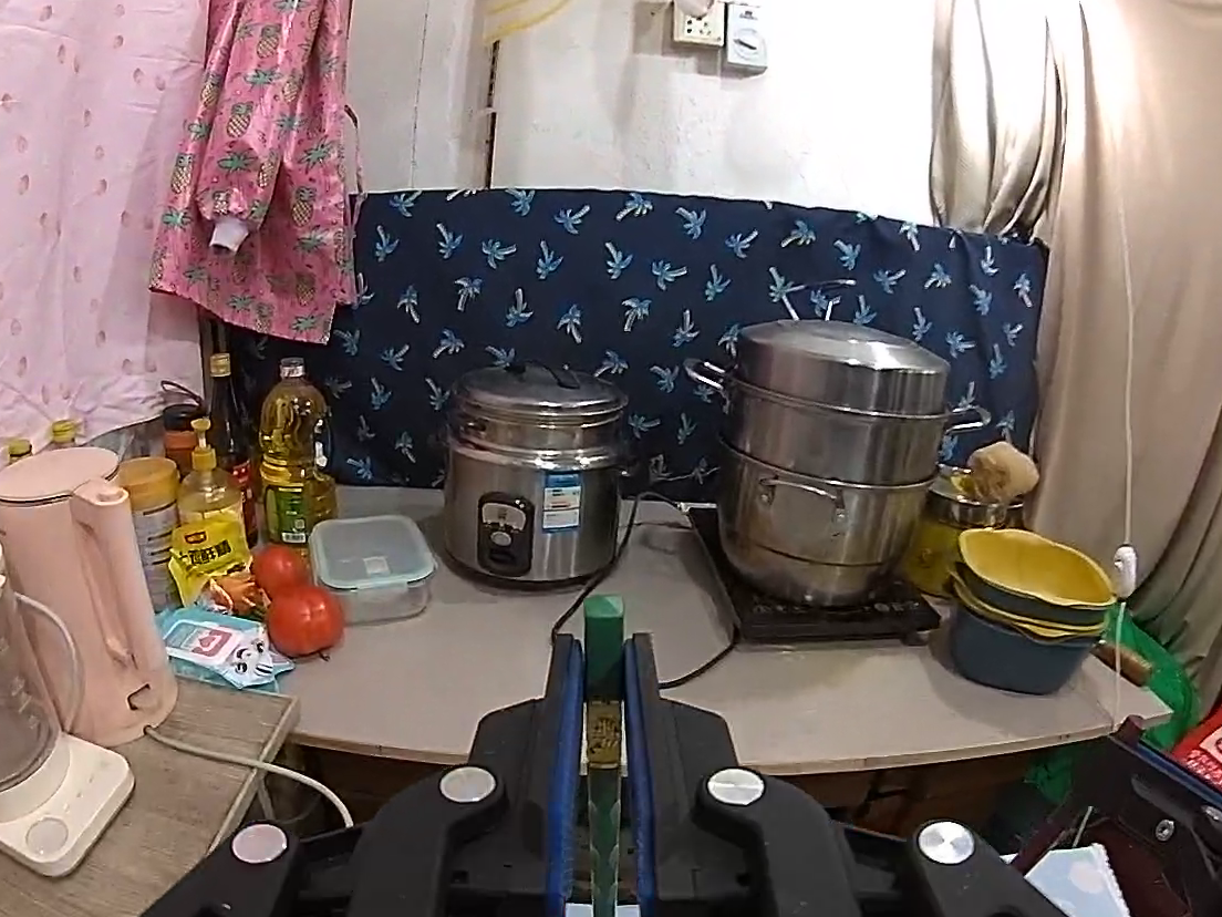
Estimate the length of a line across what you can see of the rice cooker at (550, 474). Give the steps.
Physical size ≈ 22.1 cm
Endpoints: (448, 469), (620, 478)
Size in pixels = √((620 - 448)² + (478 - 469)²) = 172 px
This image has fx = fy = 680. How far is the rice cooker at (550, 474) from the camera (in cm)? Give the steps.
Distance = focal length · physical size / size in pixels = 680 · 22.1 / 172 = 87.4 cm
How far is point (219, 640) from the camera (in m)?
0.632
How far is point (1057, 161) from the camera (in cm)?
90.1
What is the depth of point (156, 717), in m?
0.506
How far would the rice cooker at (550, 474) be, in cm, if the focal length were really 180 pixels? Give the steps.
Distance = focal length · physical size / size in pixels = 180 · 22.1 / 172 = 23.1 cm
